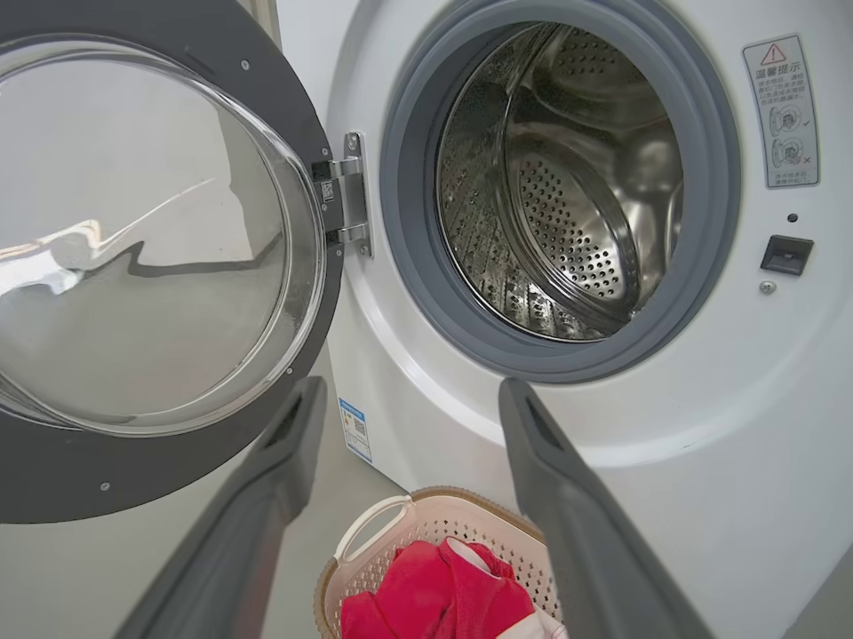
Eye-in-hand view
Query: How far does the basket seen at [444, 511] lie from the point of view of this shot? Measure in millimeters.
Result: I'd say 525 mm.
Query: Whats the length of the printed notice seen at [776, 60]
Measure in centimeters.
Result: Looks like 8.3 cm.
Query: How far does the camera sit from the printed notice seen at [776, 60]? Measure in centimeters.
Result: 23.1 cm or so.
